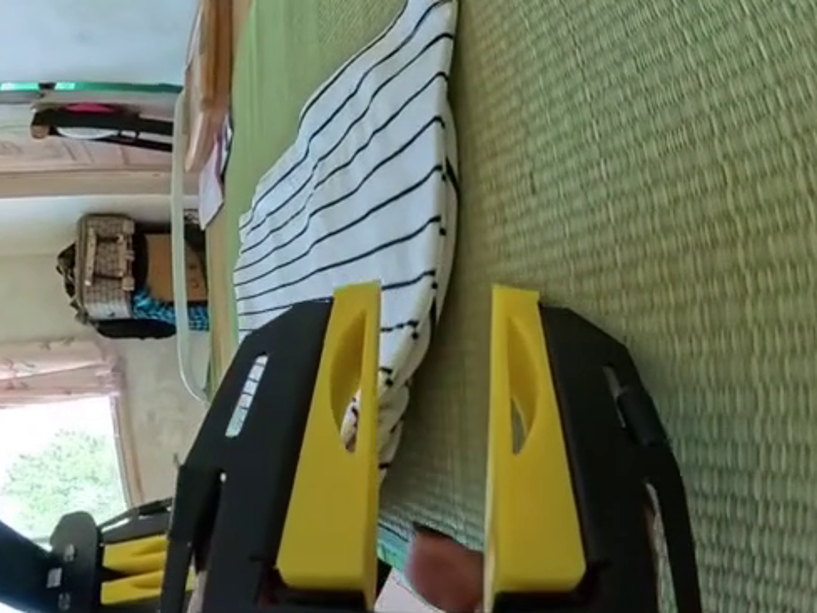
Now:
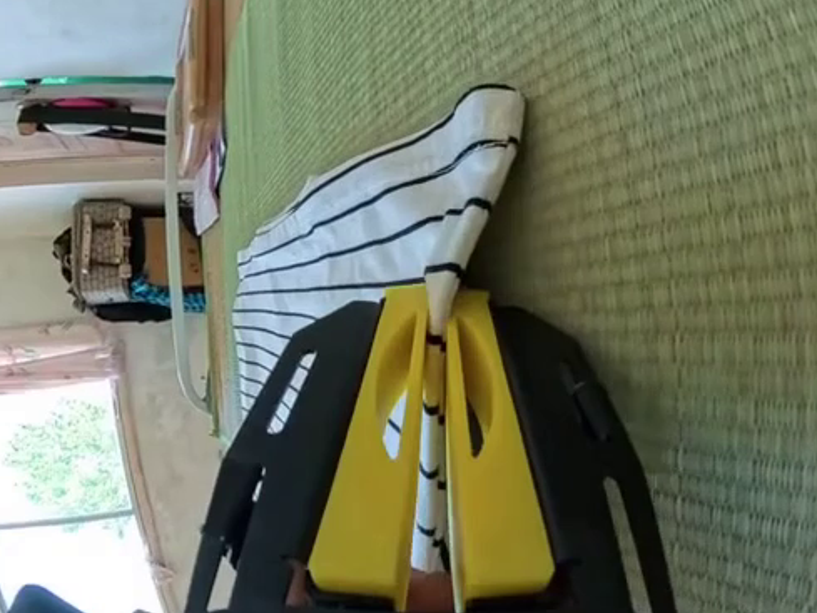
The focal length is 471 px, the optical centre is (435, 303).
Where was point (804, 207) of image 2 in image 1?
out of view
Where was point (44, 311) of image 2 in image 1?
[46, 326]
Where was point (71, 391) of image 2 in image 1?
[70, 412]
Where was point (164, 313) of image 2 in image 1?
[166, 329]
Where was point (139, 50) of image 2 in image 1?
[151, 56]
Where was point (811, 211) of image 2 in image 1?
out of view
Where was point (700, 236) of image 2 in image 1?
out of view
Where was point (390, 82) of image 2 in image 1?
out of view
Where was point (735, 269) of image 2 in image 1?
out of view
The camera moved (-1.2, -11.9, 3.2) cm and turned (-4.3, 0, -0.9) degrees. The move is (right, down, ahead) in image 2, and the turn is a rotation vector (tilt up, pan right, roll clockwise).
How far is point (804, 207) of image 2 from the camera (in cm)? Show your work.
Same point in image 1: out of view, so can't triangulate
Estimated depth ≈ 8.8 cm
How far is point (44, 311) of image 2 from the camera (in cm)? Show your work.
Same point in image 1: (46, 326)
Lens distortion: too large to triangulate
Estimated depth ≈ 231.3 cm
